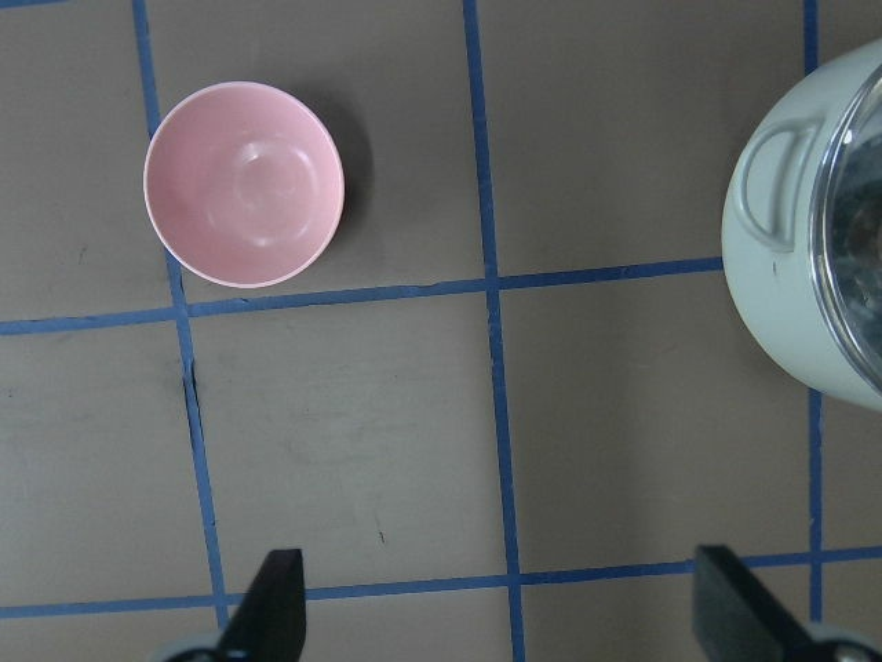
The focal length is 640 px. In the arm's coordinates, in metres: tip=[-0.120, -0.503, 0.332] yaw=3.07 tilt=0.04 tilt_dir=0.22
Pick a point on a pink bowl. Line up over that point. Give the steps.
Pink bowl: at (243, 171)
Spot straight below the gripper: (475, 357)
Offset right in the picture: about -0.172 m
Offset up in the picture: about 0.141 m
Picture right, in the arm's axes = (cos(yaw), sin(yaw)) = (cos(3.07), sin(3.07)) = (-0.997, 0.072)
Picture up, in the arm's axes = (-sin(yaw), cos(yaw)) = (-0.072, -0.997)
Move = offset right * picture right + offset up * picture up = -0.172 * (-0.997, 0.072) + 0.141 * (-0.072, -0.997) = (0.161, -0.153) m
New position = tip + move = (-0.120, -0.503) + (0.161, -0.153) = (0.041, -0.656) m
Distance to move = sqrt(0.161^2 + (-0.153)^2) = 0.222 m
Lined up before moving (within 0.02 m)? 0.222 >= 0.02, so no
